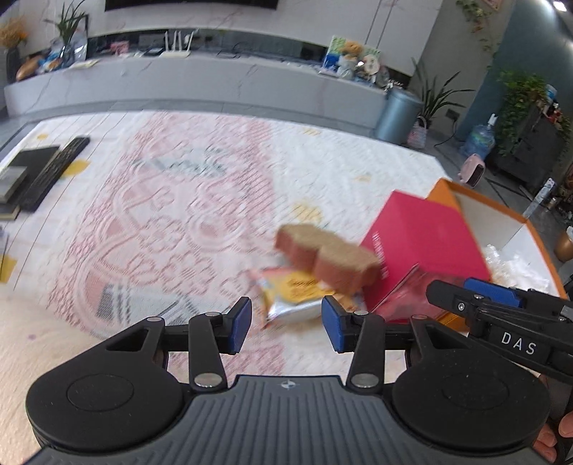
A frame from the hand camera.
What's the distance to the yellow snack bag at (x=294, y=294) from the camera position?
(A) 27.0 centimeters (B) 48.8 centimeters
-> A
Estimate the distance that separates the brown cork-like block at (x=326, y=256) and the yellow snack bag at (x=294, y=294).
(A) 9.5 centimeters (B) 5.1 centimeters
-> B
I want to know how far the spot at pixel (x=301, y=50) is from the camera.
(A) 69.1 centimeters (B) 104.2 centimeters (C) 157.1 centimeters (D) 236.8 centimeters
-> C
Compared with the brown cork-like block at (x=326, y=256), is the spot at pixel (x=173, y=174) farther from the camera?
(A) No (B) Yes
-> B
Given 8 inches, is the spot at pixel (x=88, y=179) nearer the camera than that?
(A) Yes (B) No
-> B
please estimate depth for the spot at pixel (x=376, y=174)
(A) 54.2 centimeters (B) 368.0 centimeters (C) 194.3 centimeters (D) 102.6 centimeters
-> A
